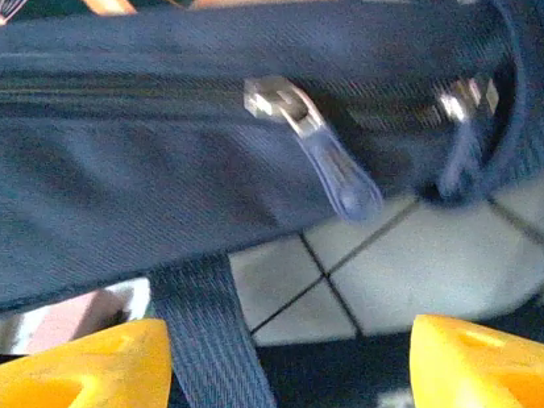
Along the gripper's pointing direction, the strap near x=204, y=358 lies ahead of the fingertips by four centimetres.
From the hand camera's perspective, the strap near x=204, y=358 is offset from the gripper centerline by four centimetres down.
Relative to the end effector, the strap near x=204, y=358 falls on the left.
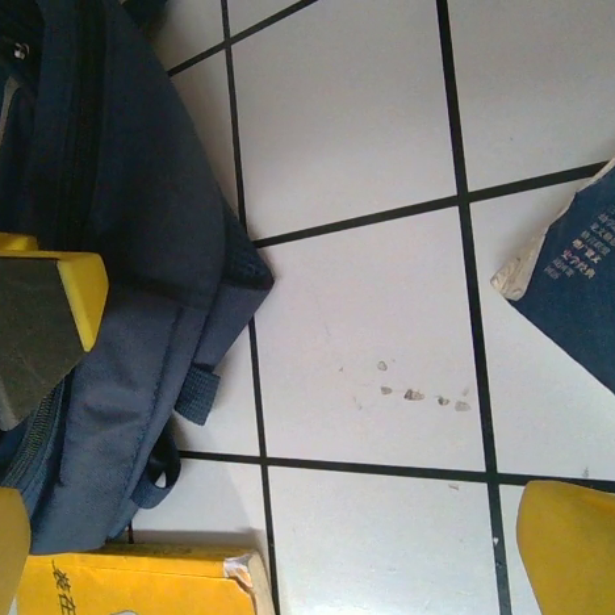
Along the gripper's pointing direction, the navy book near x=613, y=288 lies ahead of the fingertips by seven centimetres.
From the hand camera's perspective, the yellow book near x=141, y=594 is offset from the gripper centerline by eighteen centimetres down.
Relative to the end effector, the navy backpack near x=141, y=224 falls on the left.
